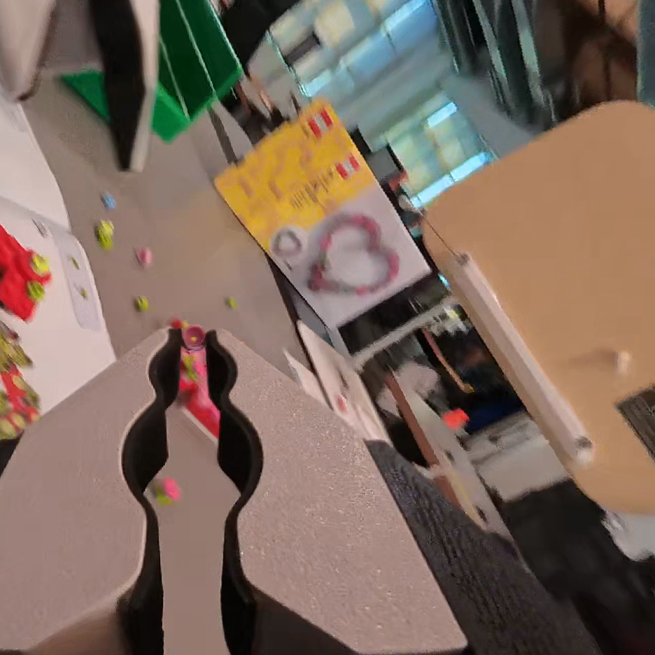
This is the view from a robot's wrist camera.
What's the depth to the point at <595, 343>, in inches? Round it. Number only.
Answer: 23
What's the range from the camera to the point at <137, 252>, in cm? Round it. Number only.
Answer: 34
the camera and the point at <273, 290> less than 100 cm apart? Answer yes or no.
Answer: yes
